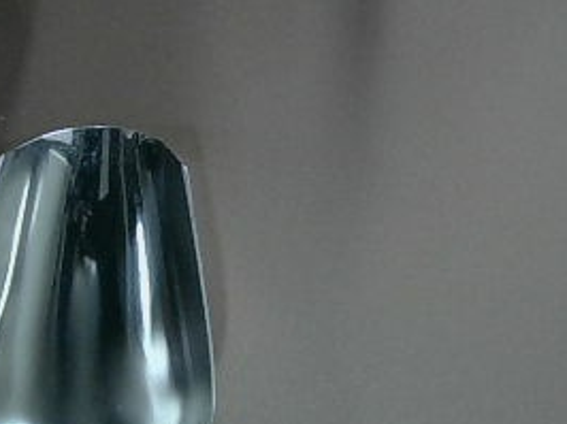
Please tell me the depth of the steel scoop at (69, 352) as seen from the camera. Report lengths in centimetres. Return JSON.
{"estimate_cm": 36.5}
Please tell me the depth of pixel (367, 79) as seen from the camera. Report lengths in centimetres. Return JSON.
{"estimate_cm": 38.3}
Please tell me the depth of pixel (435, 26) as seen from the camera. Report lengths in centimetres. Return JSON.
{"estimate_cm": 38.1}
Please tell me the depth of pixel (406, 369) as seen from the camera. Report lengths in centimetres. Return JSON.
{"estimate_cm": 39.4}
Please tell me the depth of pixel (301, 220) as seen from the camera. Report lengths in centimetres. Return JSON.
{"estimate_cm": 38.9}
